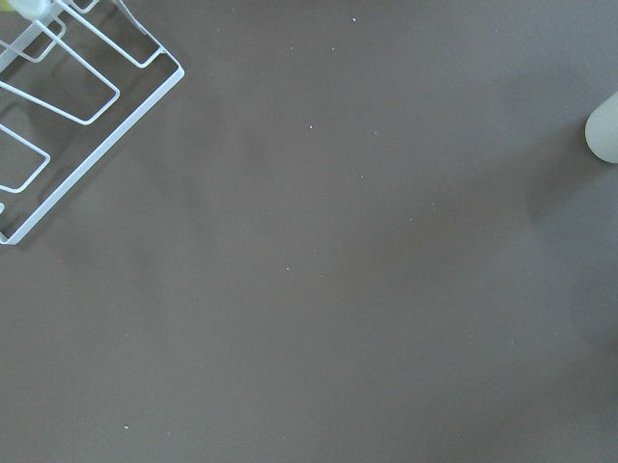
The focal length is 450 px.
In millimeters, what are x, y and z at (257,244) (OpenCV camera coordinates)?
(-48, 9, 411)

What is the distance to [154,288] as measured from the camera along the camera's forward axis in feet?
1.34

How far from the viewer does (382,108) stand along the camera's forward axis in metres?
0.42

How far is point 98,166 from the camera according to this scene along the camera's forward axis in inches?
16.30

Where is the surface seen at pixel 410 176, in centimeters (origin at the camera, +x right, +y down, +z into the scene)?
(9.4, -5.4, 41.6)

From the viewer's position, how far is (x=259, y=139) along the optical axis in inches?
16.43

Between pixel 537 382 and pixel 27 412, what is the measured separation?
459mm

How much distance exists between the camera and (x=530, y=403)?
403 millimetres

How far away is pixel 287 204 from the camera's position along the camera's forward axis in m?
0.41

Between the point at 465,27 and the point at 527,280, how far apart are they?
0.802ft

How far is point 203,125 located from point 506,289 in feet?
1.04

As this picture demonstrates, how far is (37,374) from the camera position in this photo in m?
0.40

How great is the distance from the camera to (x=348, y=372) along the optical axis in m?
0.40

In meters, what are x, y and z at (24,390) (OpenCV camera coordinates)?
(-0.256, 0.140, 0.401)

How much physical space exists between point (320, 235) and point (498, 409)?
0.22m

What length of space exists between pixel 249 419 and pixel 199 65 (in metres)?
0.33

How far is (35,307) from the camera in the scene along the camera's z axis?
0.41m

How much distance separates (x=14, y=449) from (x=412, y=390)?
360 millimetres
